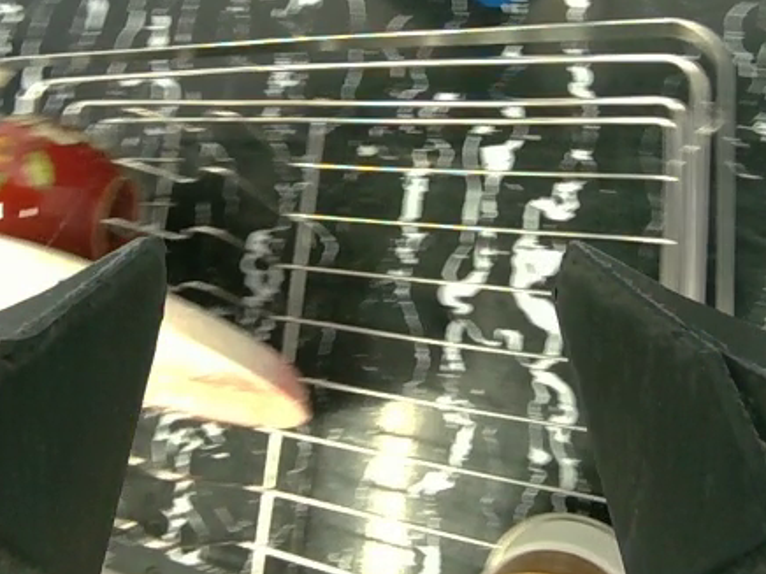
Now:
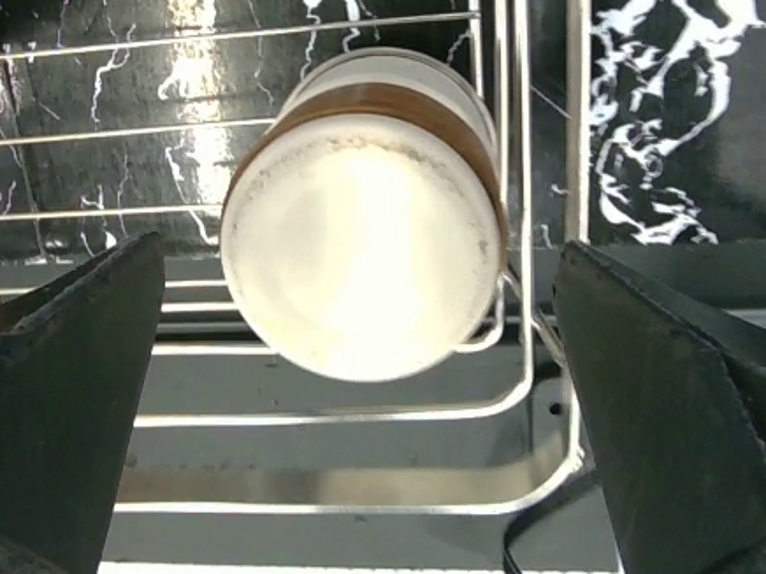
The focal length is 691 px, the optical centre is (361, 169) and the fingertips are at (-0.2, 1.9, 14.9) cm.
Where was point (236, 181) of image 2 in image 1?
out of view
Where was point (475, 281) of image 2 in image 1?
out of view
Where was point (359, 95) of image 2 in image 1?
[563, 565]
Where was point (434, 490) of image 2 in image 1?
out of view
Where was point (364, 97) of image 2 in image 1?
[566, 569]
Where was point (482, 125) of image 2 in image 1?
out of view
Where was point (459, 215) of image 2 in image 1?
out of view
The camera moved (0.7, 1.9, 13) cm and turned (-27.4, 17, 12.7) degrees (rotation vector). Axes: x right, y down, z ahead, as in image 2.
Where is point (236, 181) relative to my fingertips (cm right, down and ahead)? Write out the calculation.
Match in image 1: out of view, so can't triangulate
Estimated depth ~ 15.9 cm
Right of the camera = (x - centre x) * depth / focal length = (236 - 361) * 15.9 / 691 = -2.9 cm
Down from the camera = (y - centre y) * depth / focal length = (181 - 169) * 15.9 / 691 = 0.3 cm
From the fingertips = (right, down, depth) - fingertips = (-2.9, 0.3, 15.9) - (-0.2, 1.9, 14.9) = (-2.7, -1.6, 1.0) cm
Is that point where the fingertips would close? no
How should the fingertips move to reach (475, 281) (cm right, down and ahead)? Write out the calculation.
Match in image 1: out of view, so can't triangulate
Estimated depth ~ 15.5 cm
Right of the camera = (x - centre x) * depth / focal length = (475 - 361) * 15.5 / 691 = 2.6 cm
Down from the camera = (y - centre y) * depth / focal length = (281 - 169) * 15.5 / 691 = 2.5 cm
From the fingertips = (right, down, depth) - fingertips = (2.6, 2.5, 15.5) - (-0.2, 1.9, 14.9) = (2.8, 0.6, 0.6) cm
Is that point where the fingertips would close? maybe
